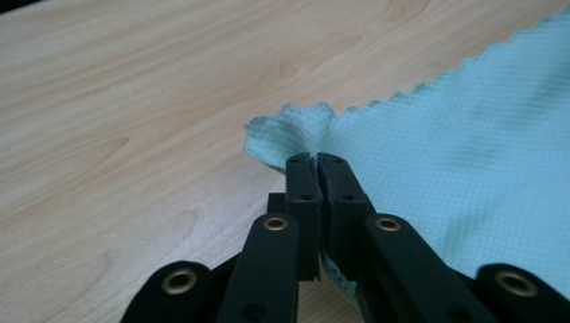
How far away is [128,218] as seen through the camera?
14.5 centimetres

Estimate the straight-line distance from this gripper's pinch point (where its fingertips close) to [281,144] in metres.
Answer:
0.022

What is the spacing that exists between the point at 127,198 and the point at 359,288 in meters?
0.126

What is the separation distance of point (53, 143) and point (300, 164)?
6.23 inches

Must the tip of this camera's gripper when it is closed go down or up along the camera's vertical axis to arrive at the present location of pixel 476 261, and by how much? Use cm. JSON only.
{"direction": "down", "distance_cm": 3.0}

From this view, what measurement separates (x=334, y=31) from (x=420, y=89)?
0.077 m

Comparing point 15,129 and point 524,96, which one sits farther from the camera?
point 15,129

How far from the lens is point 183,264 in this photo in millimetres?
62

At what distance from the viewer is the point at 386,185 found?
13.4cm

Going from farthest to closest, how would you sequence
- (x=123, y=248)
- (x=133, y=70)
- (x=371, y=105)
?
(x=133, y=70) → (x=371, y=105) → (x=123, y=248)

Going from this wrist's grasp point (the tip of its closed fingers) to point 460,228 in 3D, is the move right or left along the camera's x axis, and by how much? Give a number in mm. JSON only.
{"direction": "right", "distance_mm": 62}

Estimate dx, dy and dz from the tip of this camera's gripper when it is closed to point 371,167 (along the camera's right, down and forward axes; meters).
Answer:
(0.031, -0.005, 0.025)

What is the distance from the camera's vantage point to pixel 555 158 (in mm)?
136

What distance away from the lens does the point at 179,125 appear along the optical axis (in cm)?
17.2

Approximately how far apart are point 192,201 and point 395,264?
0.113 metres

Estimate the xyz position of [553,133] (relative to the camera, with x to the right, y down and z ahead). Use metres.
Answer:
(0.132, -0.014, 0.142)

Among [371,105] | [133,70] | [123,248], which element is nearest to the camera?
[123,248]

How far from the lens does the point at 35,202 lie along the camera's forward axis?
0.497ft

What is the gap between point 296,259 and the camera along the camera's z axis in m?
0.061

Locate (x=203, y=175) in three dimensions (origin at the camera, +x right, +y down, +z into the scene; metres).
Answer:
(-0.043, 0.007, 0.155)

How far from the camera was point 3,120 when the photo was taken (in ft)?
0.591

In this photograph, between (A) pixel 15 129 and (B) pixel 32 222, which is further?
(A) pixel 15 129

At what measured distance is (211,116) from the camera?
0.174 meters

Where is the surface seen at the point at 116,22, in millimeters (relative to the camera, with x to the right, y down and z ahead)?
(-130, -108, 223)

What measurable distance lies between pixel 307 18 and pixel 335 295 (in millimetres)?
186

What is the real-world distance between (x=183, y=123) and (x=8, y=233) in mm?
101

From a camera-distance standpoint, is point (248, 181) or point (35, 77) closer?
point (248, 181)
